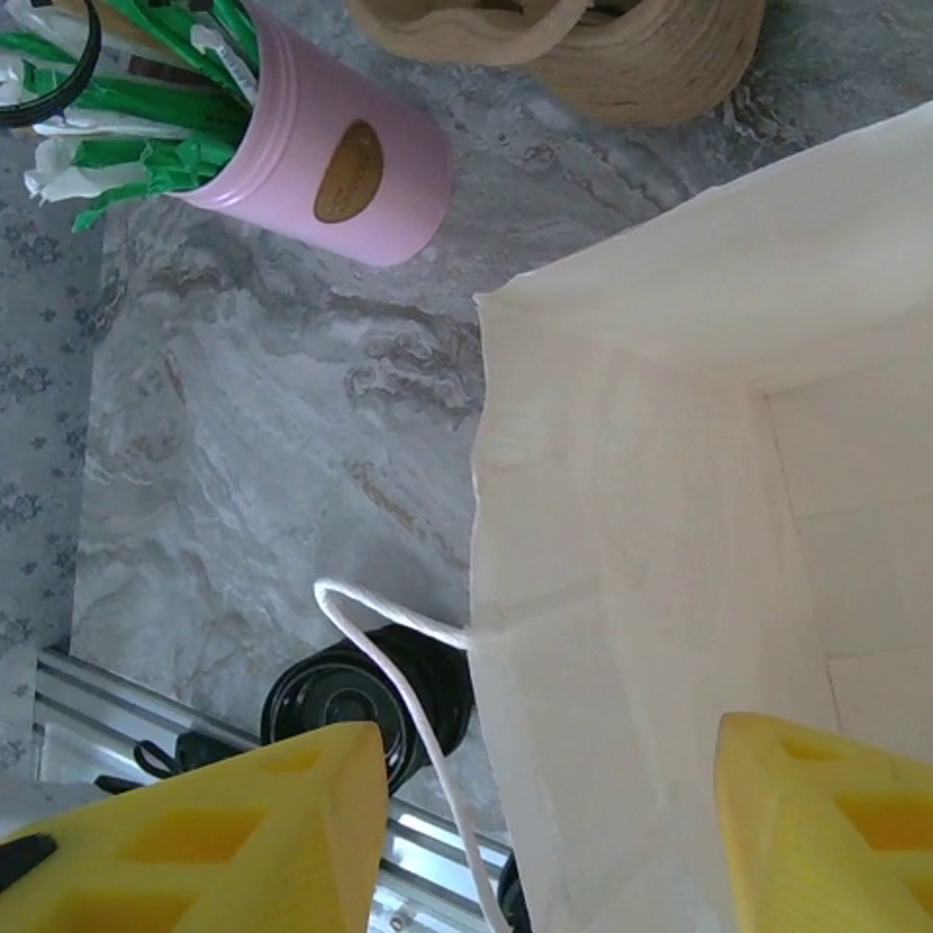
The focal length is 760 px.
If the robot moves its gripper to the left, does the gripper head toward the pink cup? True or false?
True
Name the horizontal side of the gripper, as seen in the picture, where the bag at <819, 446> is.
Right
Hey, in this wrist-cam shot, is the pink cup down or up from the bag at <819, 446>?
Up
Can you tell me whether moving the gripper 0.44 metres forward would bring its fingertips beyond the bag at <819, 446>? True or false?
True
